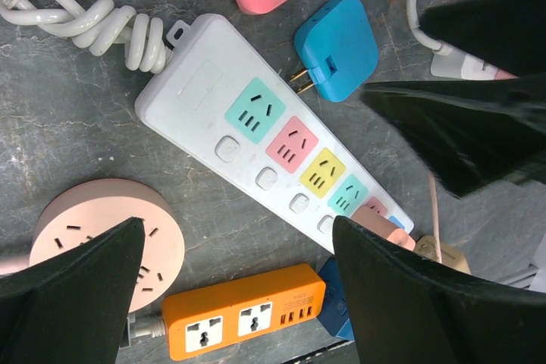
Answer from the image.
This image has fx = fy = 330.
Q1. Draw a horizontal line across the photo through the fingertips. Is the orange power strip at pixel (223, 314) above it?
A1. No.

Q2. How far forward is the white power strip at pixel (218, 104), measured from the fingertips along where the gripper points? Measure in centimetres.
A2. I'd say 9.1 centimetres.

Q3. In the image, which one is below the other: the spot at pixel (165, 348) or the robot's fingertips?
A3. The spot at pixel (165, 348) appears below the robot's fingertips in the image.

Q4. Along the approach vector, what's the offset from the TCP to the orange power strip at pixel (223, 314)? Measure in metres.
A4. Roughly 0.013 metres.

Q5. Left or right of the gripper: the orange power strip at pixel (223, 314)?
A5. Left, no doubt.

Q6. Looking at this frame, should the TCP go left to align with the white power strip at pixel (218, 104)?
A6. yes

